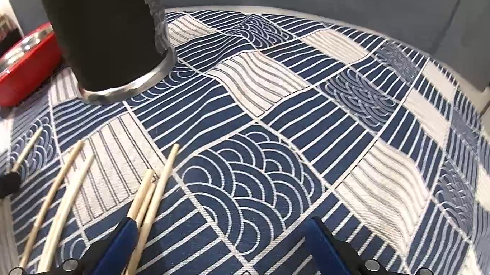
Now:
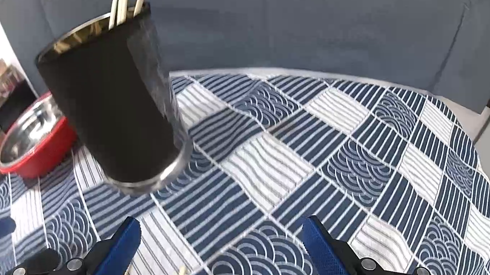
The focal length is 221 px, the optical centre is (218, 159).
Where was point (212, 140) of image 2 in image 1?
[198, 55]
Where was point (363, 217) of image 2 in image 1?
[369, 139]
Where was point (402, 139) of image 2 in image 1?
[405, 82]
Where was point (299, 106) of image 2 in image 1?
[294, 37]
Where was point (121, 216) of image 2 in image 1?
[87, 123]
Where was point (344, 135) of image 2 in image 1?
[342, 64]
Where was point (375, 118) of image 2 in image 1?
[375, 60]
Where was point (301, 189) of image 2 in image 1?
[296, 99]
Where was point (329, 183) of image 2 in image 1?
[328, 99]
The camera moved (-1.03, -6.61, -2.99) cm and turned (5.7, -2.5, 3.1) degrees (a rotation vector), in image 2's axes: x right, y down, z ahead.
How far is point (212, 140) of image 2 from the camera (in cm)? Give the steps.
In image 1: (198, 55)
Lens distortion: too large to triangulate
Depth ≈ 25.9 cm
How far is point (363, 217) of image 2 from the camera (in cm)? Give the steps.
In image 1: (369, 139)
Lens distortion: too large to triangulate
Depth ≈ 17.7 cm
